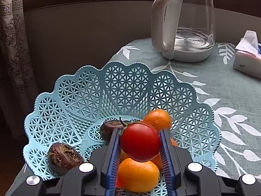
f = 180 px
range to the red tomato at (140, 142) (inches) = 4
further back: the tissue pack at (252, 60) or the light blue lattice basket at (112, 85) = tissue pack
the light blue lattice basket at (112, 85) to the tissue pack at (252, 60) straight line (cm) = 32
